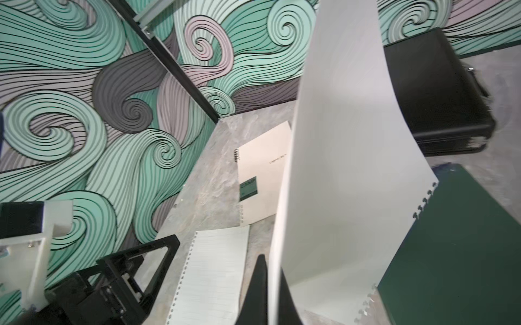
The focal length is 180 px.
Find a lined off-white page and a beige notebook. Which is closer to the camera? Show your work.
Lined off-white page: at (205, 302), depth ~ 36.9 cm
Beige notebook: at (261, 156), depth ~ 53.6 cm
Depths: 36.9 < 53.6
Closer: lined off-white page
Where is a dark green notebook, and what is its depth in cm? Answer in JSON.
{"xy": [451, 280], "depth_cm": 23.4}
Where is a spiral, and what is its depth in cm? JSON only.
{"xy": [221, 102], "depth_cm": 79.2}
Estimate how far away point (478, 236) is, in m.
0.24
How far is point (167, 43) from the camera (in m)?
0.65
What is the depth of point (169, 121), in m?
0.69
